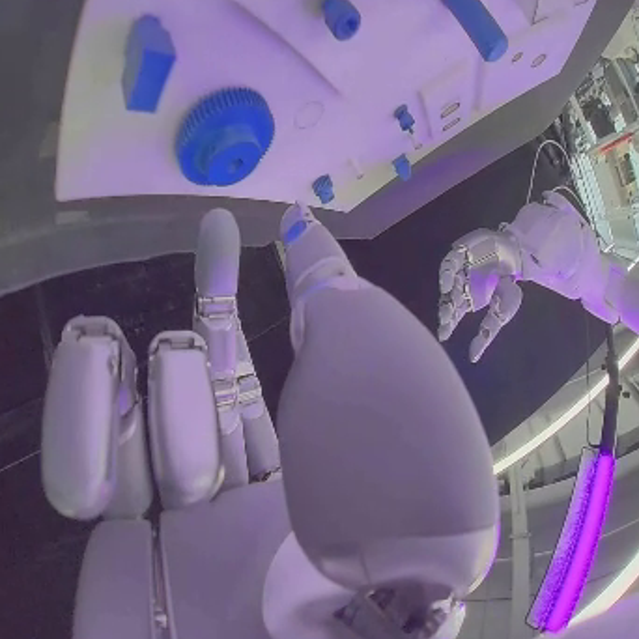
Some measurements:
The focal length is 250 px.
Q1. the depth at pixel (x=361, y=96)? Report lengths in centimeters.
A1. 16.4cm.

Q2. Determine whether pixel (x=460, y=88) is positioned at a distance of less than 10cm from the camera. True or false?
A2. False.

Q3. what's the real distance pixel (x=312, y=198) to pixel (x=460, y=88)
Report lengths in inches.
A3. 7.8in.

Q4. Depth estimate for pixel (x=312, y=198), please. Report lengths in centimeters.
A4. 30.7cm.

